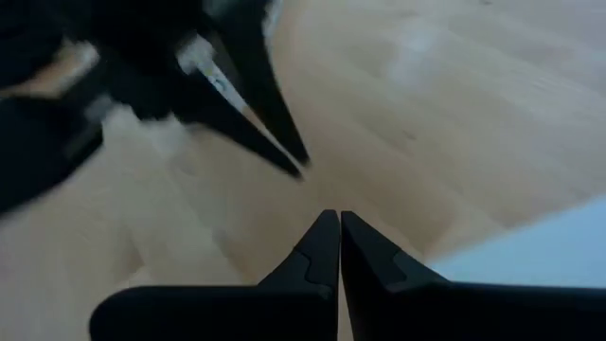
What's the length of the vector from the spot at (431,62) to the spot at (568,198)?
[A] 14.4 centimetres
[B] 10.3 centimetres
A
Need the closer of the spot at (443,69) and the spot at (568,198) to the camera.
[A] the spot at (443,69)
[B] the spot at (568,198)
B
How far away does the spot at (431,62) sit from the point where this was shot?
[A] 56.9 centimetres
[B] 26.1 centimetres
B
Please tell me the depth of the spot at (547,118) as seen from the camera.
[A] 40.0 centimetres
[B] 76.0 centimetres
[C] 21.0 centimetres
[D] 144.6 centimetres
C
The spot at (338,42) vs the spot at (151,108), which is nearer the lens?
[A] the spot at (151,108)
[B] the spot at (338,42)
A
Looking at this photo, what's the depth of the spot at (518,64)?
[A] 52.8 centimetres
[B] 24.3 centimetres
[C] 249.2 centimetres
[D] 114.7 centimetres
B
